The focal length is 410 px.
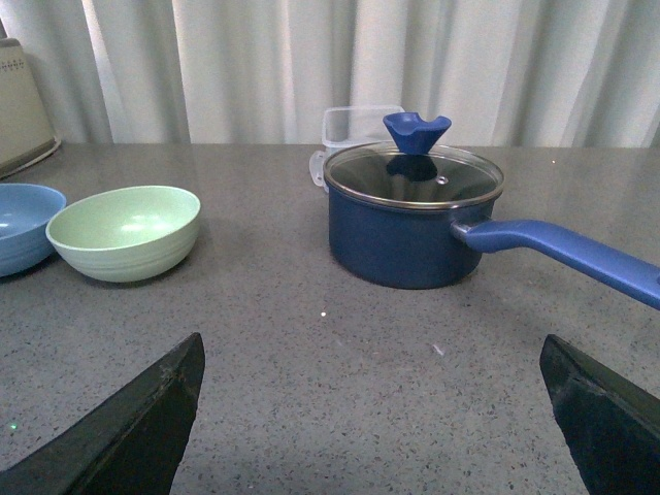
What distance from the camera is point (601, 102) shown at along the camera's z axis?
0.774m

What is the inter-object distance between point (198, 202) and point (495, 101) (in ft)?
1.910

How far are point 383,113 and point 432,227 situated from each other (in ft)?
1.518

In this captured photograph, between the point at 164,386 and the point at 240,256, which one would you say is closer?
the point at 164,386

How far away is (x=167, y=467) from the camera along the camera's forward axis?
83mm

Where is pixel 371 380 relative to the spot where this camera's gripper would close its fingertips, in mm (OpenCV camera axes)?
(21, 68, 190)

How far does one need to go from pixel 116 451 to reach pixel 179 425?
0.071 feet

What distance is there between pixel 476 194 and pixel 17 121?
28.42 inches

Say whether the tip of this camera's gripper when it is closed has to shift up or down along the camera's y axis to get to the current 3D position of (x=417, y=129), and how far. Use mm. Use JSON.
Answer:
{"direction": "up", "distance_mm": 129}

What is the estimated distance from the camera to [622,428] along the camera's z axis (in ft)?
0.247

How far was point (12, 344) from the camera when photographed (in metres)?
0.320

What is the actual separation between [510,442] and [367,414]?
8.8 centimetres

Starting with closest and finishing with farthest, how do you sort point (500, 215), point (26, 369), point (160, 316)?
point (26, 369) → point (160, 316) → point (500, 215)

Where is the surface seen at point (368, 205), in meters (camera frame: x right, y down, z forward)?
(0.032, -0.039, 0.343)

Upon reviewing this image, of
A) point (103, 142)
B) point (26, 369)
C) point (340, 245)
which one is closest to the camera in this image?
point (26, 369)

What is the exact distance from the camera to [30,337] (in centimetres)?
32.7

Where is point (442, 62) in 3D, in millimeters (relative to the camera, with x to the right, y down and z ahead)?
(196, -332, 712)

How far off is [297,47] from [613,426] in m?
0.736

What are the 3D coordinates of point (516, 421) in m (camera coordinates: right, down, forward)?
(0.119, 0.108, 0.261)

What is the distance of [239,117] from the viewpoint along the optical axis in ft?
2.569

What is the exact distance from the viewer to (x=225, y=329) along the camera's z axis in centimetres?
33.6

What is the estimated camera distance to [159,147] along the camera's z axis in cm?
76.5

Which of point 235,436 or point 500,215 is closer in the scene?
point 235,436

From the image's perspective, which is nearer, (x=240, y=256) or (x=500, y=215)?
(x=240, y=256)

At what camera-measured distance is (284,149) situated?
75.9 cm

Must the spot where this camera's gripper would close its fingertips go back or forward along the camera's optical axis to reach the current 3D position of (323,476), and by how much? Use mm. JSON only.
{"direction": "forward", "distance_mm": 130}

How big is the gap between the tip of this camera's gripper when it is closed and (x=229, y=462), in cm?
18.3
